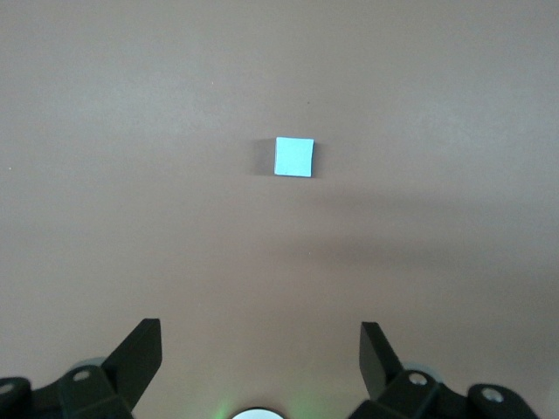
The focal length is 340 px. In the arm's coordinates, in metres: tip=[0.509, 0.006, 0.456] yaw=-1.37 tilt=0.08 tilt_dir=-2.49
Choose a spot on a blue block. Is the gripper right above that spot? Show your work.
Blue block: at (293, 152)
Going straight down, the gripper lands at: (267, 206)
Error right in the image ≈ 0.046 m
Error up in the image ≈ 0.096 m
Image right, in the arm's axes = (cos(yaw), sin(yaw)) = (cos(-1.37), sin(-1.37)) = (0.199, -0.980)
Image up, in the arm's axes = (-sin(yaw), cos(yaw)) = (0.980, 0.199)
Move = error right * image right + error up * image up = 0.046 * (0.199, -0.980) + 0.096 * (0.980, 0.199) = (0.103, -0.026) m
New position = tip + move = (0.509, 0.006) + (0.103, -0.026) = (0.612, -0.020) m
Distance to move = sqrt(0.103^2 + (-0.026)^2) = 0.106 m
Lined up (within 0.02 m)? 0.106 >= 0.02, so no
